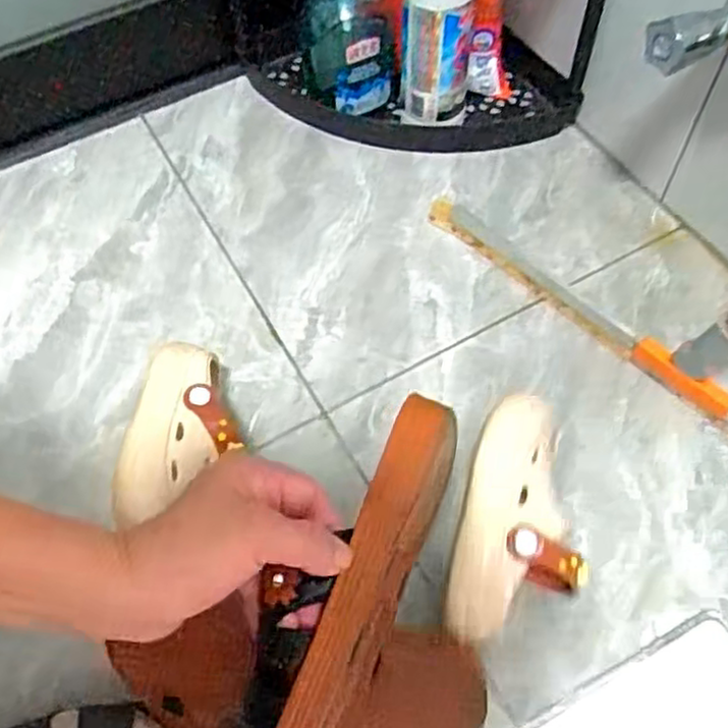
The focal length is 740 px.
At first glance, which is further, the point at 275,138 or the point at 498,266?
the point at 275,138

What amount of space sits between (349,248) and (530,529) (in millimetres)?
311

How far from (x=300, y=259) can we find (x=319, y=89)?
0.616ft

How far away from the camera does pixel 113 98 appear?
75.7 centimetres

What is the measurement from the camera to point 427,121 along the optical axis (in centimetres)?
67.8

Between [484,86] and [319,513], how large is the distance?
1.739 ft

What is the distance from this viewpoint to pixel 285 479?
1.170 ft

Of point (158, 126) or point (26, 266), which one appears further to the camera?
point (158, 126)

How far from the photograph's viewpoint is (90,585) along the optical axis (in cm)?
30.8

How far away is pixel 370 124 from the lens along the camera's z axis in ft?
2.438

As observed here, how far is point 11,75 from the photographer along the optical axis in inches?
26.98

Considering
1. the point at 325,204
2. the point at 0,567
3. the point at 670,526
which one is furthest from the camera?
the point at 325,204

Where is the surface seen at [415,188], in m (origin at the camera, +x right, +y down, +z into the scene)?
(0.049, -0.165, 0.693)

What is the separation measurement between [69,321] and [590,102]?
0.522 metres

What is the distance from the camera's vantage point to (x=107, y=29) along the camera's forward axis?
2.268 ft

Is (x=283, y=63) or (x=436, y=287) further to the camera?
(x=283, y=63)

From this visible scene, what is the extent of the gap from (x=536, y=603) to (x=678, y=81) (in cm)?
43.2

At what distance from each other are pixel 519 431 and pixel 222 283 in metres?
0.303

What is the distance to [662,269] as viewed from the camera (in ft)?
2.064

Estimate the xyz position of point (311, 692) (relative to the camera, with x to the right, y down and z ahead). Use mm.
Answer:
(-24, 151, 345)

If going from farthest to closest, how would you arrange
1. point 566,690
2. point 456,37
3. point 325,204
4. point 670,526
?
point 325,204
point 456,37
point 670,526
point 566,690

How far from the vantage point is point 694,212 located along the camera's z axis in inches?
25.10

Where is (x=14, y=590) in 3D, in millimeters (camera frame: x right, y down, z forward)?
(-142, 92, 303)
